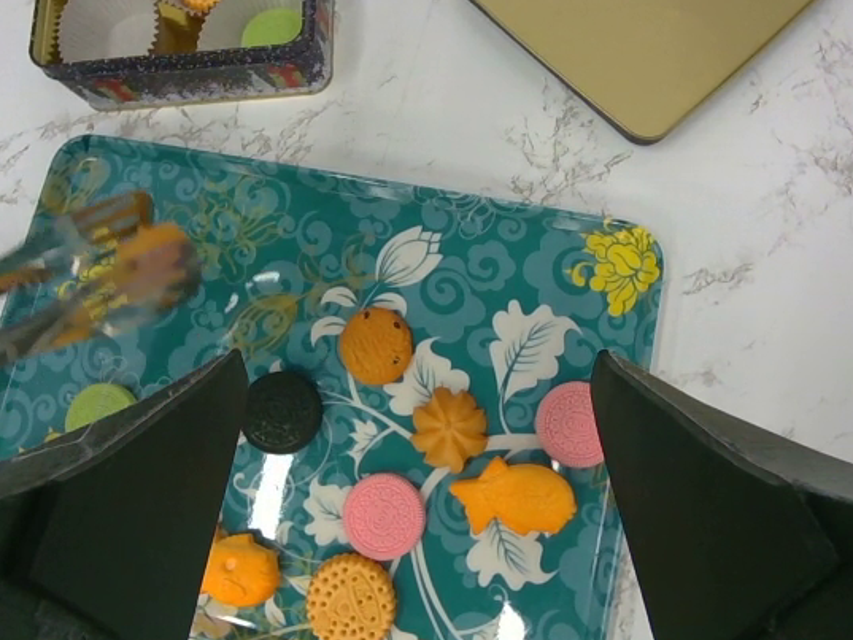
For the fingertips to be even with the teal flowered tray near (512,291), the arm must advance 5.6 inches.
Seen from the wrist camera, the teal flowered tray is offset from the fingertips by 2.1 inches to the right.
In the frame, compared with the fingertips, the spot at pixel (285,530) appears lower.
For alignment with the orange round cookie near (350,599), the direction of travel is left.
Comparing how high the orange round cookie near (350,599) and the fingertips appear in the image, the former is lower.
